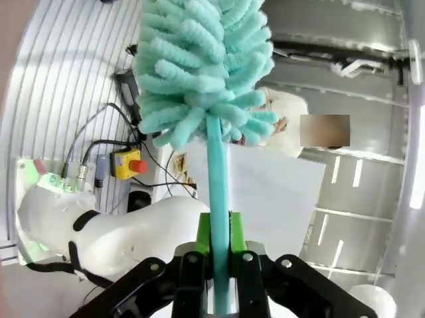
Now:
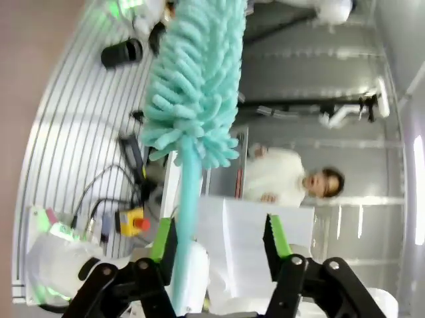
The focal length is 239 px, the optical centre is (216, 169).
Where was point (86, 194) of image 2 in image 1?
[78, 137]
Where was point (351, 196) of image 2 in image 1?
[352, 148]
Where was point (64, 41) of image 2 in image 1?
out of view
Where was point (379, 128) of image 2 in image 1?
[388, 85]
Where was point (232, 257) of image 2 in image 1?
[232, 204]
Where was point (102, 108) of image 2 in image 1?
[97, 44]
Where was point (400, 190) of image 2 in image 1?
[401, 151]
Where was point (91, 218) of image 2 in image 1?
[84, 165]
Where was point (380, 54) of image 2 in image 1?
[396, 12]
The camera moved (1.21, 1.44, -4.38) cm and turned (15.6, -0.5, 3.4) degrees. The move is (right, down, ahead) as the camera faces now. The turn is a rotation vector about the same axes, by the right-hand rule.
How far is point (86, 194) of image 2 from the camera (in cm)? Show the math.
Same point in image 1: (78, 137)
Lens distortion: too large to triangulate
Depth by eye ≈ 45.7 cm
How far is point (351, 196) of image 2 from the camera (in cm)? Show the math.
Same point in image 1: (352, 148)
Lens distortion: too large to triangulate
Depth by eye ≈ 201.8 cm
